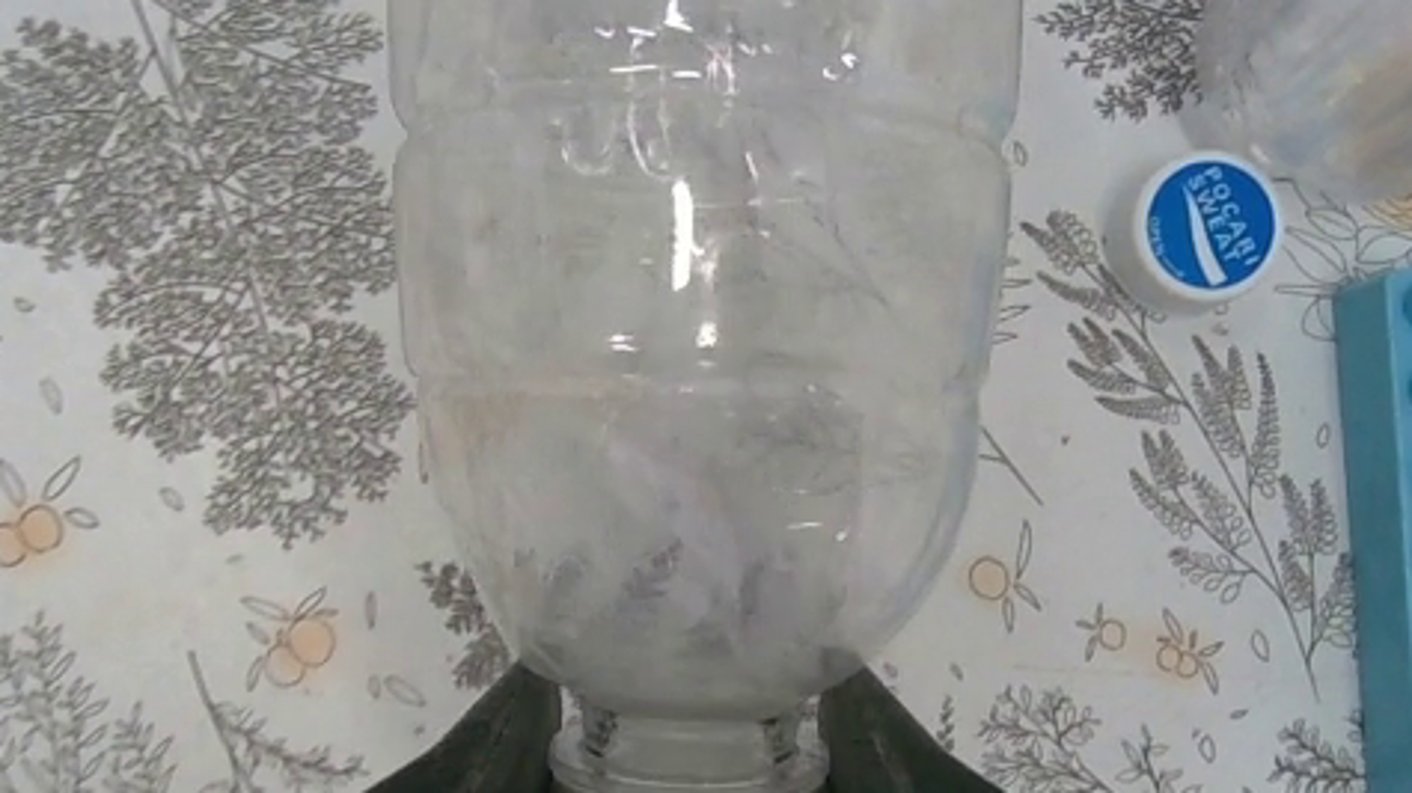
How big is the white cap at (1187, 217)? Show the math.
True size ≈ 2.9 cm
Edge pixels: (1162, 166), (1230, 302)
Apparent size = √((1230 - 1162)² + (302 - 166)²) = 152 px
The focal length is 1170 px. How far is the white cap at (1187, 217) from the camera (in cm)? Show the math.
Distance from the camera = focal length · true size / apparent size = 1170 · 2.9 / 152 = 22.3 cm
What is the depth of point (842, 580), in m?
0.111
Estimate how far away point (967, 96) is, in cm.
11.0
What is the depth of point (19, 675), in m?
0.240
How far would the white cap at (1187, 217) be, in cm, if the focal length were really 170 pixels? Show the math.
Distance from the camera = focal length · true size / apparent size = 170 · 2.9 / 152 = 3.2 cm
